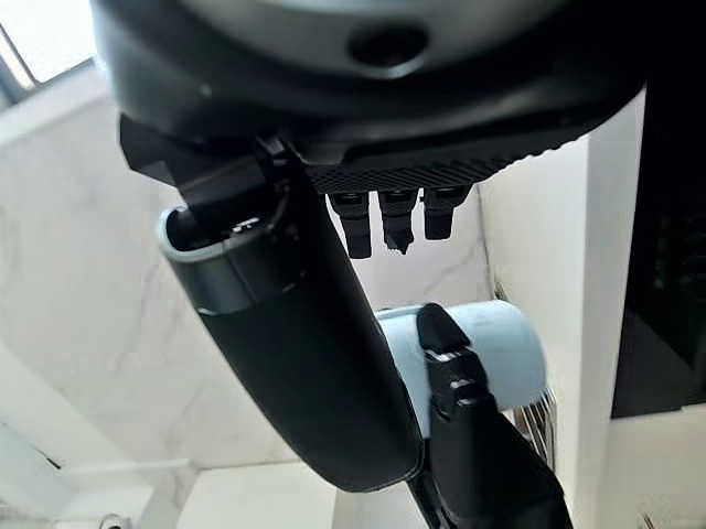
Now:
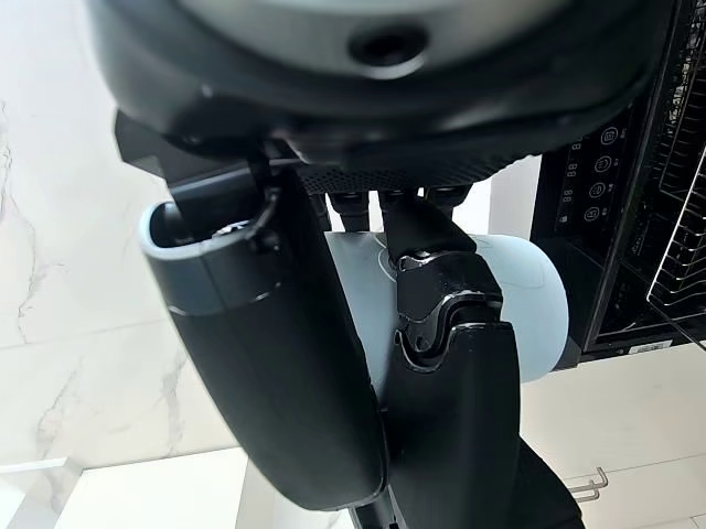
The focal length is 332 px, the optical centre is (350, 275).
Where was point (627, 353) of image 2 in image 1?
out of view
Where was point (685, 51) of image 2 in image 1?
out of view
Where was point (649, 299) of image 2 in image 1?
out of view
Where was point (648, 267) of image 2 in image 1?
out of view
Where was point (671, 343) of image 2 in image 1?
out of view
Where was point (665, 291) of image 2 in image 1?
out of view
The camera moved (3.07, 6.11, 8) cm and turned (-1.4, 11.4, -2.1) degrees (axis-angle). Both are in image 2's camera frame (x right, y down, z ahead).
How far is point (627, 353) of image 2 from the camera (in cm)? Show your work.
Same point in image 1: out of view, so can't triangulate
Estimated depth ≈ 43.5 cm
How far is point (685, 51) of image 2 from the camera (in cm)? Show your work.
Same point in image 1: out of view, so can't triangulate
Estimated depth ≈ 27.1 cm
